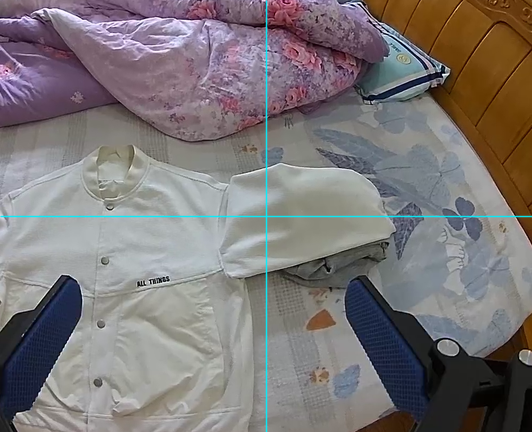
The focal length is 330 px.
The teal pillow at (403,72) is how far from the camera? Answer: 107.6 centimeters.
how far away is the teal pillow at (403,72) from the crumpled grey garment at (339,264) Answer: Looks like 82.7 centimeters.
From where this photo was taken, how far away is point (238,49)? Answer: It's roughly 86.2 centimeters from the lens.
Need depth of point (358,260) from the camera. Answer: The camera is 71.5 centimeters from point (358,260).
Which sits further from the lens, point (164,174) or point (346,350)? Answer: That's point (164,174).
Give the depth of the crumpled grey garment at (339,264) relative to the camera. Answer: It's roughly 68.2 centimeters from the lens.
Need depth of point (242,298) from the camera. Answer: It's about 62.6 centimeters away.
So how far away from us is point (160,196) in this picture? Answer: Approximately 71.7 centimeters.
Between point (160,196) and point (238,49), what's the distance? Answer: Just about 49.1 centimeters.
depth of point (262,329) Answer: Close to 61.9 centimeters.
